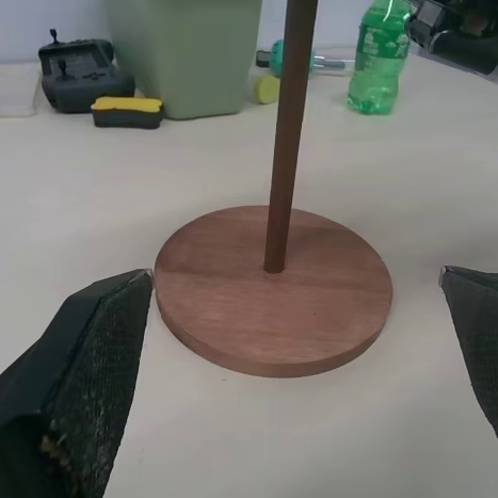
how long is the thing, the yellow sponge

Approx. 71 mm.

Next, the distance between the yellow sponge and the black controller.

Approx. 99 mm.

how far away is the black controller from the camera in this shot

Approx. 476 mm.

